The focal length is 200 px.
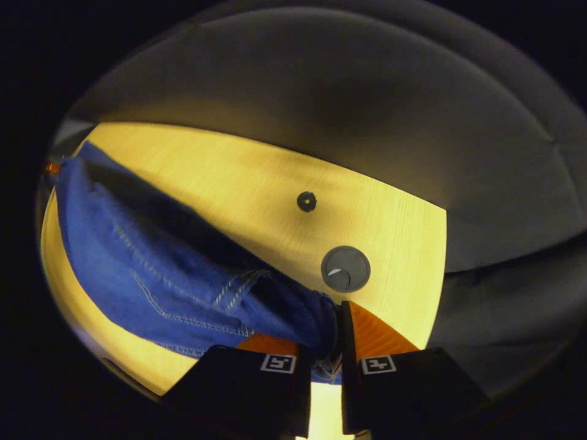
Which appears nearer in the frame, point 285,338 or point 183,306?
point 285,338

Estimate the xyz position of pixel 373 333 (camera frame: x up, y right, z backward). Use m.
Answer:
(-0.073, 0.042, -0.085)

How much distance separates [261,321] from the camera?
0.099 meters

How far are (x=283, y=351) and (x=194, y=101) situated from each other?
295 millimetres

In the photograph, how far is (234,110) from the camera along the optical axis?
194 mm

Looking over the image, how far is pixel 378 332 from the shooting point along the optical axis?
0.085 m

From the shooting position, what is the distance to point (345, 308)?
125 millimetres

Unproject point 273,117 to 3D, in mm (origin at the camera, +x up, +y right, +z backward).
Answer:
(130, -28, -193)

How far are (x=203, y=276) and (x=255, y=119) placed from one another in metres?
0.197

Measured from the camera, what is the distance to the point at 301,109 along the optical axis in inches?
6.63

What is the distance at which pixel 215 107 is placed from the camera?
0.192 meters

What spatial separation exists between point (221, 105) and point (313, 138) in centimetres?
12.5

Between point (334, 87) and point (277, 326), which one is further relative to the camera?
point (334, 87)

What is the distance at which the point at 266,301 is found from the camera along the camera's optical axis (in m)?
0.108

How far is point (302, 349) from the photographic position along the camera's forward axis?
81 mm

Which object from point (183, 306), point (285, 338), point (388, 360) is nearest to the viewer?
point (388, 360)

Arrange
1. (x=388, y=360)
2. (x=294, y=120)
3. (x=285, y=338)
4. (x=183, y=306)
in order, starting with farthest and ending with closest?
(x=294, y=120), (x=183, y=306), (x=285, y=338), (x=388, y=360)

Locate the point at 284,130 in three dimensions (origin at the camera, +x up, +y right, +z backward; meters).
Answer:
(0.121, -0.015, -0.213)

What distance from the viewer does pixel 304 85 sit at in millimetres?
134

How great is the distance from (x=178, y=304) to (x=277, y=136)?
0.233 metres

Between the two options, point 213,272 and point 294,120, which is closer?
point 213,272

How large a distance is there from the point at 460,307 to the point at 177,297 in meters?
0.617
